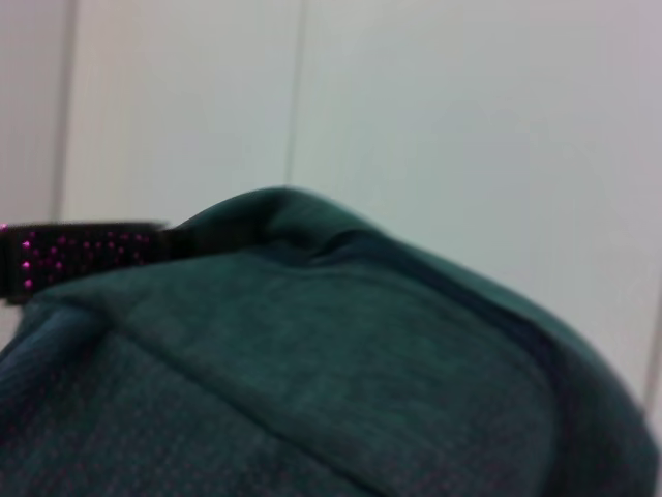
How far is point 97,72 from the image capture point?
36.04 inches

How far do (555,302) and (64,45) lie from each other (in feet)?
2.987

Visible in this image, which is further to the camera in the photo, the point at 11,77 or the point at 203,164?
the point at 11,77

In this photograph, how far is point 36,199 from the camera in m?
1.016

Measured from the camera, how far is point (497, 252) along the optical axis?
412mm

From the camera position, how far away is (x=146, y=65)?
797mm

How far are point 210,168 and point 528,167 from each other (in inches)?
15.25

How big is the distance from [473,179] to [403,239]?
0.243 feet

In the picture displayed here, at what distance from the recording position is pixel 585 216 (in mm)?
367

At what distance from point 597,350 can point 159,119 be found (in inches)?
23.22

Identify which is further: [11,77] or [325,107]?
[11,77]

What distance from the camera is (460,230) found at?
1.421 feet

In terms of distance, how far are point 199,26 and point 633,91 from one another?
1.633 ft

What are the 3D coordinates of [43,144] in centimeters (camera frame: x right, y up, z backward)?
(-47.0, 16.8, -101.2)

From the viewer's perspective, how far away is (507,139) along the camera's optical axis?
0.405 m

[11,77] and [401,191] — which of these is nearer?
[401,191]

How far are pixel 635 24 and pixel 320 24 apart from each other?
0.274 meters

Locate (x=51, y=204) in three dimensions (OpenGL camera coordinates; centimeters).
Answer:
(-46.7, 7.4, -103.0)

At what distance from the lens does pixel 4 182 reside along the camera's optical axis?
98.5cm

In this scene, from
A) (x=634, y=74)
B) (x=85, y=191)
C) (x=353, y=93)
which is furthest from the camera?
(x=85, y=191)

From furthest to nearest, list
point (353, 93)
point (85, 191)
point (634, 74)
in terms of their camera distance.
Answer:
point (85, 191) → point (353, 93) → point (634, 74)

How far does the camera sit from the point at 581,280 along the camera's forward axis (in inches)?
14.53

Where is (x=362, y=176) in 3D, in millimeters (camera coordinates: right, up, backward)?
(20, 59, -505)
